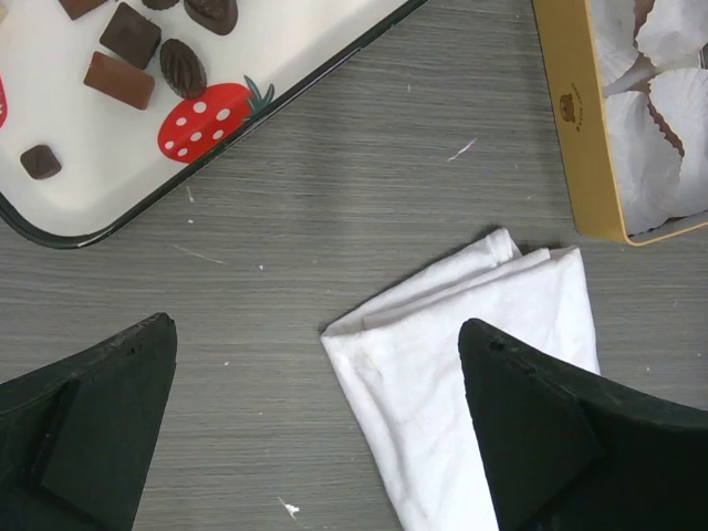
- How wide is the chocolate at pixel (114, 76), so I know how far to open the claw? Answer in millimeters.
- 21 millimeters
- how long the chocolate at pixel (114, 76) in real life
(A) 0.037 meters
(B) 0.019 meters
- A
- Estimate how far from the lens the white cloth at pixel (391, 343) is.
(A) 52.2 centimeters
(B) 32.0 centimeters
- B
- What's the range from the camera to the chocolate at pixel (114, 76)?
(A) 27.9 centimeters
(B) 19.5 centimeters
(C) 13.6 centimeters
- A
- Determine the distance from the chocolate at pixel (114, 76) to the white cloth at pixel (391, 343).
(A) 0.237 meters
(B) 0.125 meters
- A
